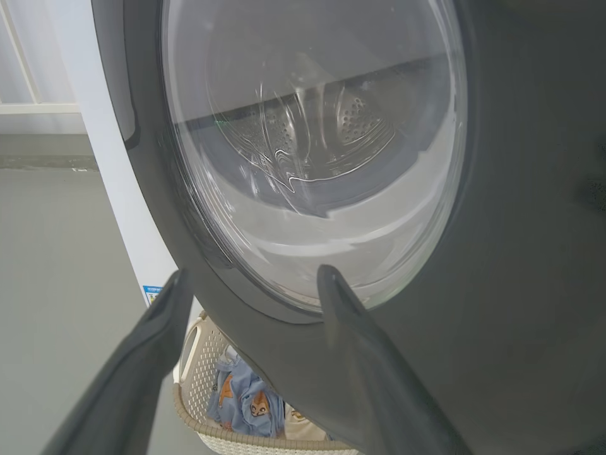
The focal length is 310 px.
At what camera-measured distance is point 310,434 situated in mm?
436

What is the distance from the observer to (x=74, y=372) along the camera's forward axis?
506mm

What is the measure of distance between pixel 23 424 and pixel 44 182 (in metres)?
0.917

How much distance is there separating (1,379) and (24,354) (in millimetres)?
53

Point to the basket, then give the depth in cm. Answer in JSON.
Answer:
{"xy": [194, 373], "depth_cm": 44.3}

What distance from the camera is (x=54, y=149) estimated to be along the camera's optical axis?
1035 millimetres

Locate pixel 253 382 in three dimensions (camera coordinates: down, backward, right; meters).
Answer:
(0.233, -0.461, -0.074)

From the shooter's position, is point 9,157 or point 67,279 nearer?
point 67,279

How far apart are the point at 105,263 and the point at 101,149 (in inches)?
18.34

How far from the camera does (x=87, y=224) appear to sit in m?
0.845

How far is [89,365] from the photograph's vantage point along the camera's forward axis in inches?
20.31

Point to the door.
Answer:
(522, 221)

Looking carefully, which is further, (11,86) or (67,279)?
(11,86)

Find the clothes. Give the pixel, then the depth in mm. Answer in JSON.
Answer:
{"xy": [242, 404], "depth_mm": 443}

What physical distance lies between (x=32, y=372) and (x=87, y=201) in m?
0.605

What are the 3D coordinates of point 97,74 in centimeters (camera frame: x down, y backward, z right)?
(-18.0, -32.7, -23.9)

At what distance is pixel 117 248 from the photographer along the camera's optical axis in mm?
769

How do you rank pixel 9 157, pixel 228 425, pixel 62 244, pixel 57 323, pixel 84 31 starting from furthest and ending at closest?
pixel 9 157, pixel 62 244, pixel 57 323, pixel 228 425, pixel 84 31

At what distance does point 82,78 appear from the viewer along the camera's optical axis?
1.081ft

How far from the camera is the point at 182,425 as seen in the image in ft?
1.541
